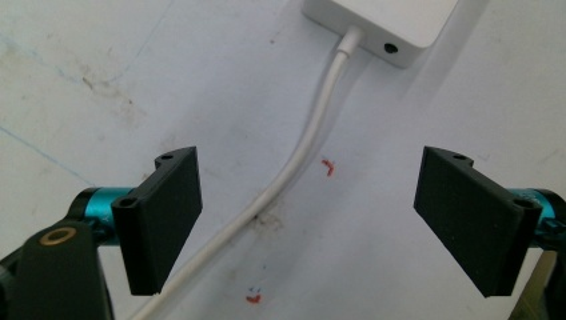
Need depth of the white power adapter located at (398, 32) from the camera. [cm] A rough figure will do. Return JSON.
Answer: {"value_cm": 17}
